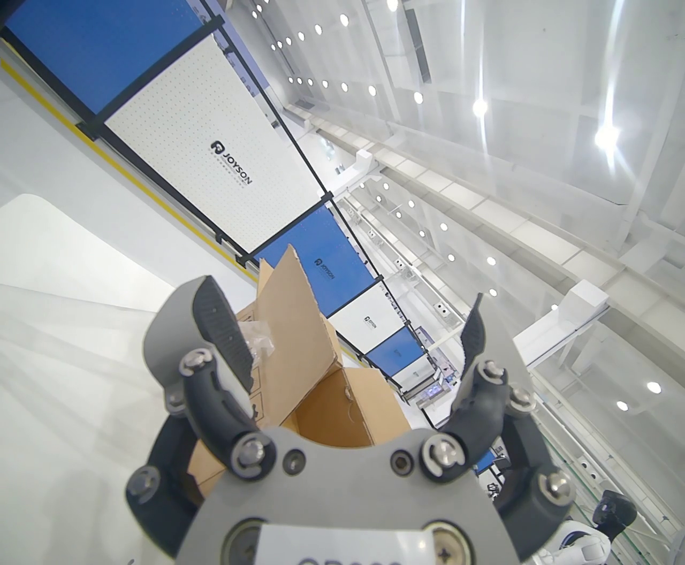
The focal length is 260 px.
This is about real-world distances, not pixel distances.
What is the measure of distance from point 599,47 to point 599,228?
10.646 feet

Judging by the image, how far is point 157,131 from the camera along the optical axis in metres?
1.751

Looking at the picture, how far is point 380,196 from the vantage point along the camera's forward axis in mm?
8937

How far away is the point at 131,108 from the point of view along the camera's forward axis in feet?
5.319

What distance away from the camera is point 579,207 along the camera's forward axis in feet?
16.345

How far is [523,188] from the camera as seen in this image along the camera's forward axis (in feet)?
18.772

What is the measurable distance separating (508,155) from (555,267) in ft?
9.081

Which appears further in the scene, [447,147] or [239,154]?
[447,147]

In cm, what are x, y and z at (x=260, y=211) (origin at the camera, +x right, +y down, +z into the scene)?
(-83.5, -68.0, 241.0)

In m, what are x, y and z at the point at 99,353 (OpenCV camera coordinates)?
(-0.320, 0.091, 0.309)

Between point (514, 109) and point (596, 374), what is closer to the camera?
point (514, 109)

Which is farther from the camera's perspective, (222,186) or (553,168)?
(553,168)

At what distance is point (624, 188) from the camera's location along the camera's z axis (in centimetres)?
412.7

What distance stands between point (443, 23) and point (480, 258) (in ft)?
18.005

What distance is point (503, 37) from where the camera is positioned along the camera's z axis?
4108mm

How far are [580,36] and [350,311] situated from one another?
5400 millimetres

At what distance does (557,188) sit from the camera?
5104 millimetres
